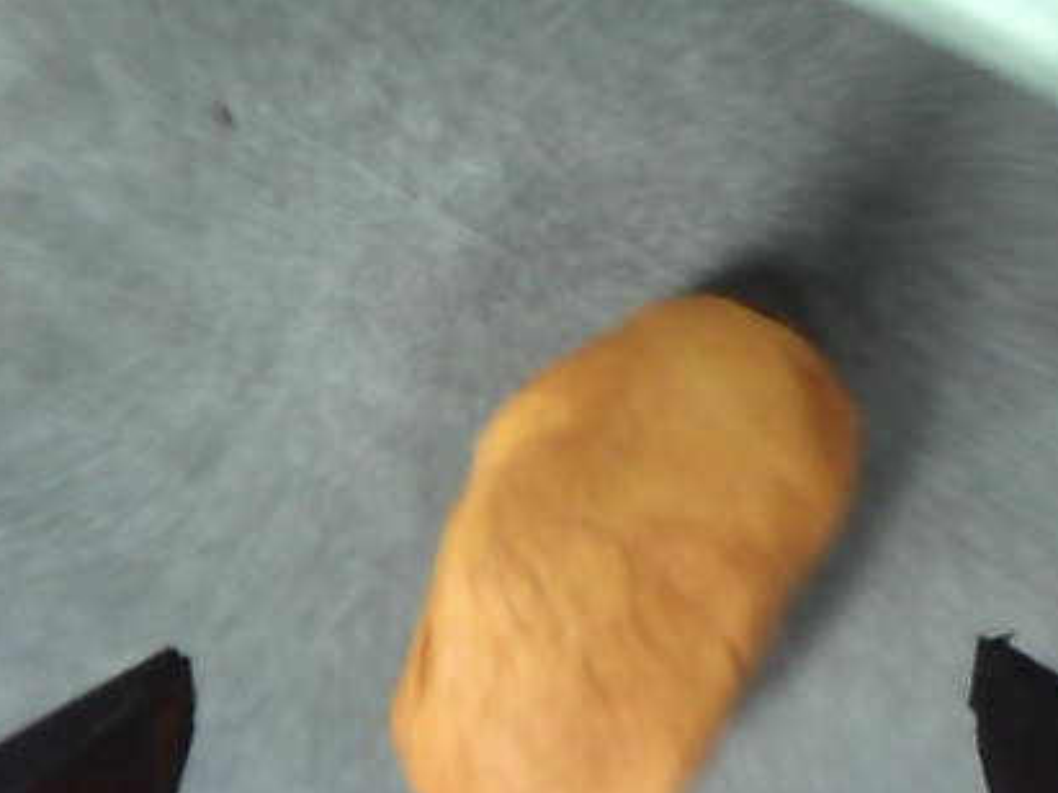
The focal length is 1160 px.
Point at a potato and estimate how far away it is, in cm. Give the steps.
Location: (626, 578)
Opposite edges: (461, 494), (757, 666)
Apparent span = sqrt((757 - 461)**2 + (666 - 494)**2) = 342 px
Actual span ~ 4.8 cm
Depth = focal length * actual span / apparent span = 1160 * 4.8 / 342 = 16.3 cm
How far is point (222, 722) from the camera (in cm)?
22.8
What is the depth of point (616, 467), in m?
0.16
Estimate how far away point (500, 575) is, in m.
0.16
